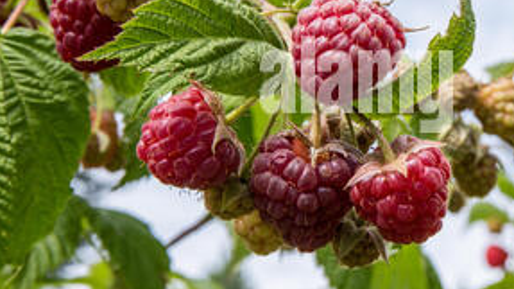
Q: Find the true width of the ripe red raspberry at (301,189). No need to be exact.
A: For the ripe red raspberry at (301,189), the width is 2 cm.
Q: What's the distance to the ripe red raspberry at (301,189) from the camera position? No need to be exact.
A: Along the camera's viewing axis, the ripe red raspberry at (301,189) is 22 cm out.
